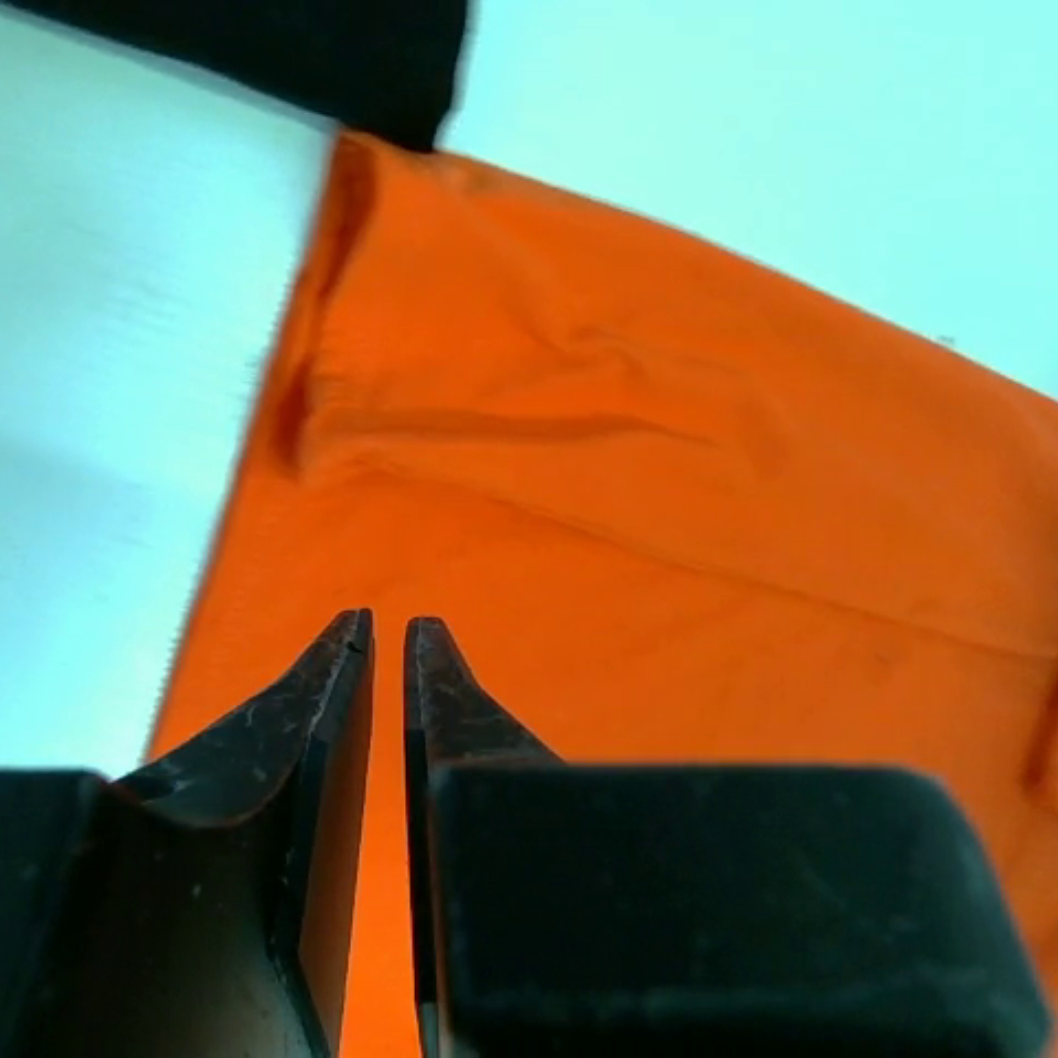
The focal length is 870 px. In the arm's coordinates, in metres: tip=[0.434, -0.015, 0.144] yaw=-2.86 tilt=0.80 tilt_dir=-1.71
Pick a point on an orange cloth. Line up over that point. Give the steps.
Orange cloth: pixel (717, 519)
Where the gripper would land: (251, 531)
Offset right in the picture ≈ 0.165 m
Offset up in the picture ≈ -0.004 m
Picture right, in the arm's axes = (cos(yaw), sin(yaw)) = (cos(-2.86), sin(-2.86)) = (-0.961, -0.278)
Picture up, in the arm's axes = (-sin(yaw), cos(yaw)) = (0.278, -0.961)
Move = offset right * picture right + offset up * picture up = 0.165 * (-0.961, -0.278) + (-0.004) * (0.278, -0.961) = (-0.160, -0.042) m
New position = tip + move = (0.434, -0.015) + (-0.160, -0.042) = (0.274, -0.057) m
Distance to move = sqrt((-0.160)^2 + (-0.042)^2) = 0.165 m
Already lined up (within 0.02 m)? 0.165 >= 0.02, so no
